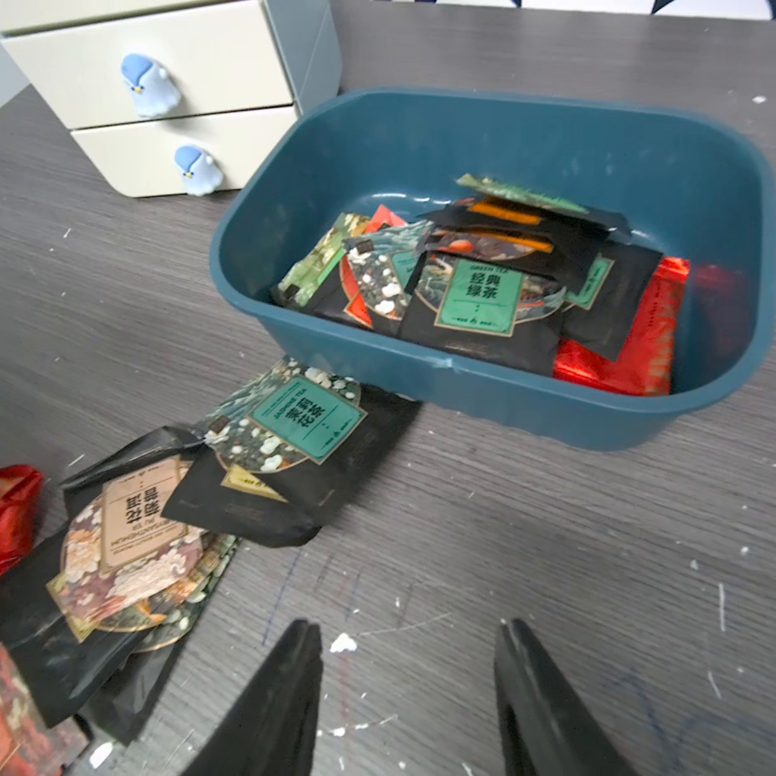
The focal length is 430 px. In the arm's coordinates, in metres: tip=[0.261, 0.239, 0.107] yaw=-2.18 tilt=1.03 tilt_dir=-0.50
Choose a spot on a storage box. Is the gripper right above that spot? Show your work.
Storage box: at (589, 140)
Going straight down, the gripper lands at: (461, 658)
Gap right in the picture ~ 0.082 m
Gap up in the picture ~ 0.223 m
Picture right, in the arm's axes = (cos(yaw), sin(yaw)) = (cos(-2.18), sin(-2.18)) = (-0.572, -0.820)
Picture up, in the arm's axes = (-sin(yaw), cos(yaw)) = (0.820, -0.572)
Move = gap right * picture right + gap up * picture up = 0.082 * (-0.572, -0.820) + 0.223 * (0.820, -0.572) = (0.136, -0.195) m
Target = tip + move = (0.261, 0.239) + (0.136, -0.195) = (0.397, 0.044) m
Length of the move = sqrt(0.136**2 + (-0.195)**2) = 0.238 m
Lined up (within 0.02 m)? 0.238 >= 0.02, so no
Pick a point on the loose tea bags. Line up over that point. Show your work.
Loose tea bags: at (140, 524)
Going straight down, the gripper lands at: (461, 658)
Gap right in the picture ~ -0.144 m
Gap up in the picture ~ 0.048 m
Picture right, in the arm's axes = (cos(yaw), sin(yaw)) = (cos(-2.18), sin(-2.18)) = (-0.572, -0.820)
Picture up, in the arm's axes = (-sin(yaw), cos(yaw)) = (0.820, -0.572)
Move = gap right * picture right + gap up * picture up = -0.144 * (-0.572, -0.820) + 0.048 * (0.820, -0.572) = (0.122, 0.091) m
Target = tip + move = (0.261, 0.239) + (0.122, 0.091) = (0.383, 0.330) m
Length of the move = sqrt(0.122**2 + 0.091**2) = 0.152 m
Lined up before moving (within 0.02 m)? 0.152 >= 0.02, so no
